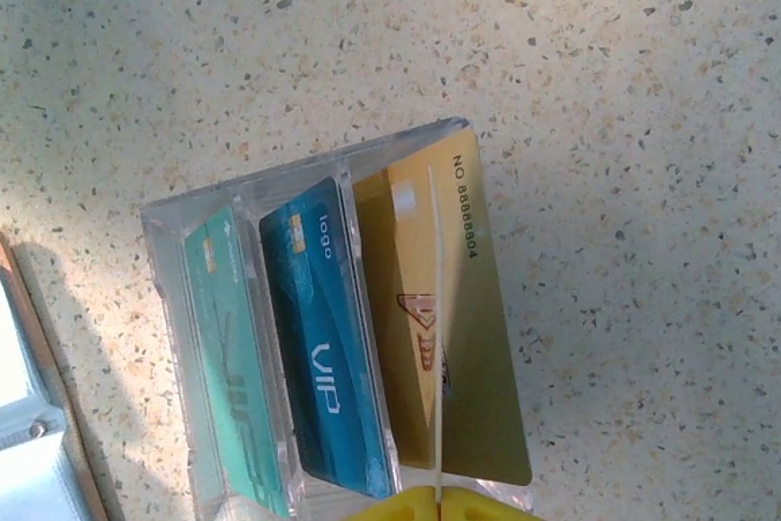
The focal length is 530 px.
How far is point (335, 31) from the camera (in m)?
0.191
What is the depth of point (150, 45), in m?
0.200
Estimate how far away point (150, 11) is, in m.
0.199
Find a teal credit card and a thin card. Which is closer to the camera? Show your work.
Teal credit card: pixel (236, 381), depth ≈ 16.7 cm
Thin card: pixel (435, 328), depth ≈ 13.8 cm
Compare the depths: 13.8 < 16.7
Closer to the camera: thin card
